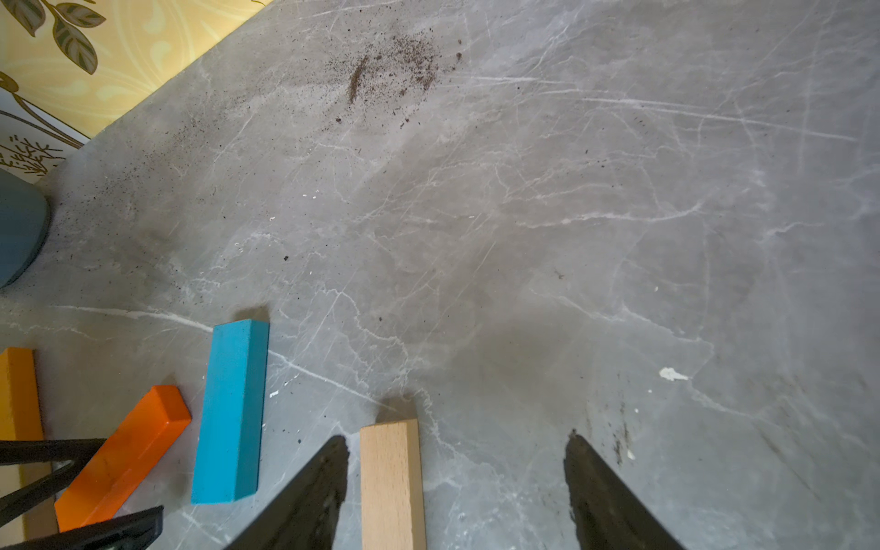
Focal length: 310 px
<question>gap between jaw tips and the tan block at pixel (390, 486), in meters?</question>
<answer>0.066 meters</answer>
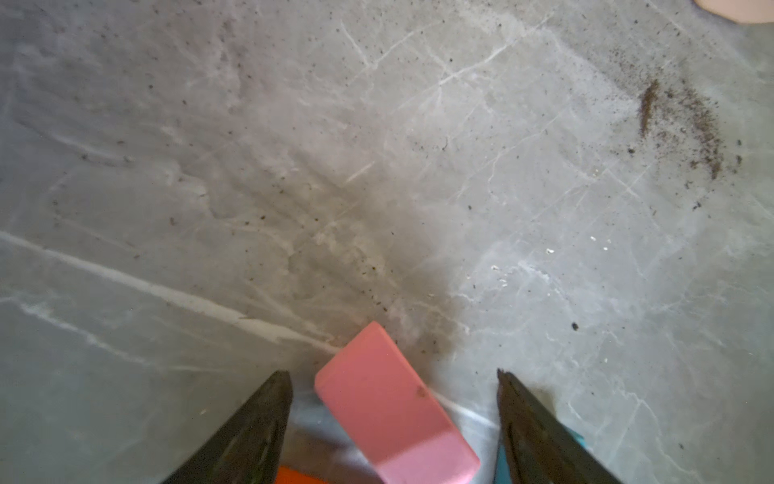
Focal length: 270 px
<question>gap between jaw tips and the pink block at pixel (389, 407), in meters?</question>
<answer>0.010 meters</answer>
